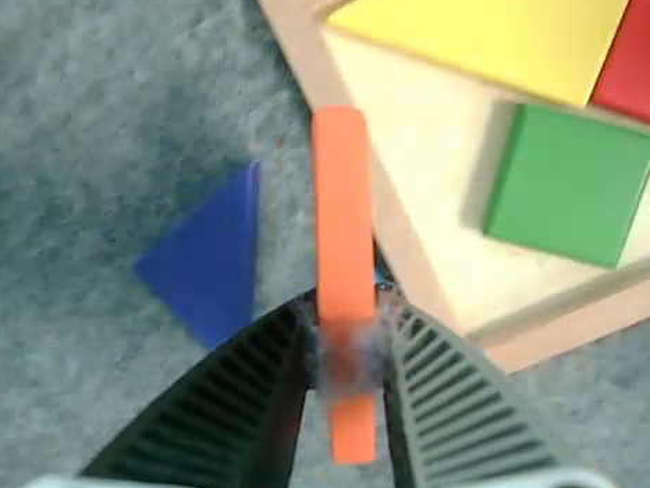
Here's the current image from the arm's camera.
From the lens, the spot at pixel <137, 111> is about 17.7 cm away.
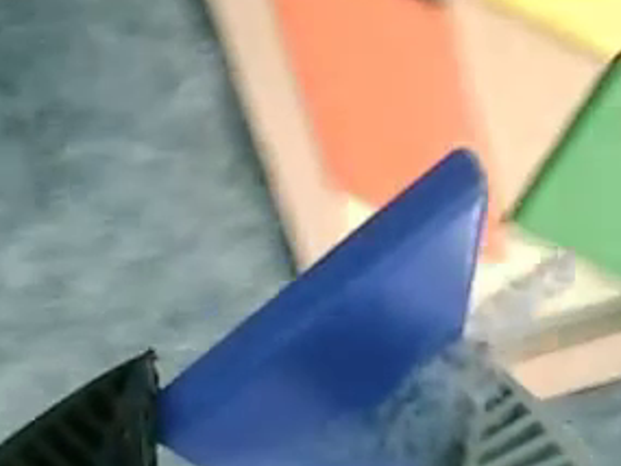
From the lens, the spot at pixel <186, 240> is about 19.1 cm away.
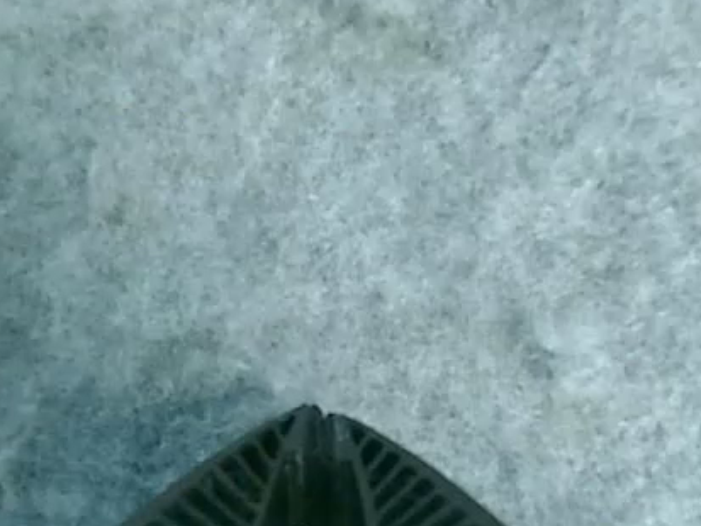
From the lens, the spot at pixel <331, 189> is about 14.4 cm away.
